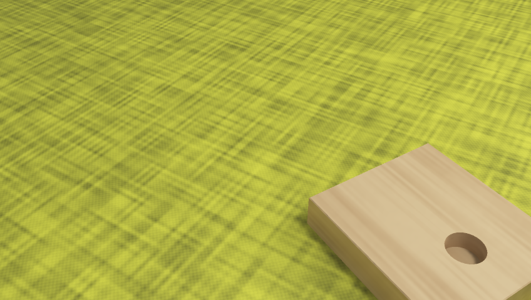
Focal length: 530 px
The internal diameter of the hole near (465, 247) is 19 mm.
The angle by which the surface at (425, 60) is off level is 0°.
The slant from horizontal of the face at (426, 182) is 0°.
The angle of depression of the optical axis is 39°.
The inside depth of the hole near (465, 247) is 10 mm.
